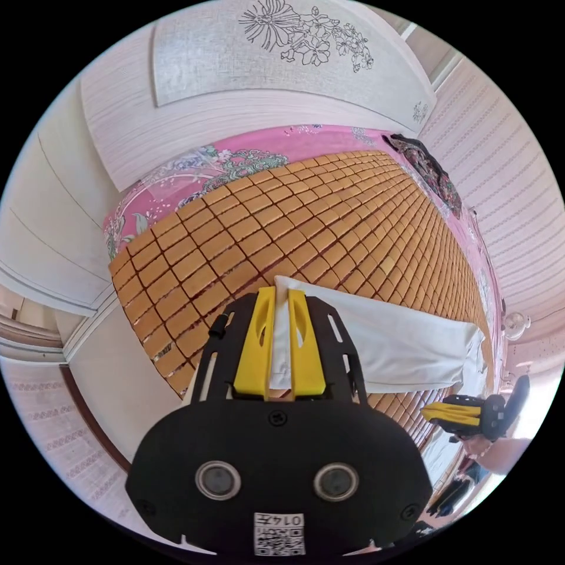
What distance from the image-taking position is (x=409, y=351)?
0.645 feet

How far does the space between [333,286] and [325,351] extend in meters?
0.13

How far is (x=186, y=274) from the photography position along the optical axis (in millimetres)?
160

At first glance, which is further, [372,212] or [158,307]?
[372,212]

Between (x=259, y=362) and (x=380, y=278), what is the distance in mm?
222

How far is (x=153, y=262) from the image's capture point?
15.3 centimetres

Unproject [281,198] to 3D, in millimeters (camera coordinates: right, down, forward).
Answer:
(-3, -126, 215)

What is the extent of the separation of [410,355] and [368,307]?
113 mm

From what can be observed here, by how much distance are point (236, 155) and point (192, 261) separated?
0.21 metres

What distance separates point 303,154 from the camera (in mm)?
269

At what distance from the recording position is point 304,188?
23.3 cm

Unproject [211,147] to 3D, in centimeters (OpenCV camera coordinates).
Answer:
(-13.2, -25.7, 22.0)

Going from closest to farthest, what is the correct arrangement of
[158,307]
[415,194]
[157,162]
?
[158,307] → [157,162] → [415,194]

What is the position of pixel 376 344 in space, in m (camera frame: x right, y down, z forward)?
(0.124, 0.074, 0.192)

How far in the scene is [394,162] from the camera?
1.326 feet

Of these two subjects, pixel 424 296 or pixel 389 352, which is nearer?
pixel 389 352

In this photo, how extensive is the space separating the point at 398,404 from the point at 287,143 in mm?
515

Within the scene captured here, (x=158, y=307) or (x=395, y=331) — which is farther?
(x=395, y=331)

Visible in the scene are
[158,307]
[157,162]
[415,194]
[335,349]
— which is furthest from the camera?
[415,194]

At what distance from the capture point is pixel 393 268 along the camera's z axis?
23.8cm

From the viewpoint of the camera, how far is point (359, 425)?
0.135 ft

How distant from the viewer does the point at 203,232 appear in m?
0.18
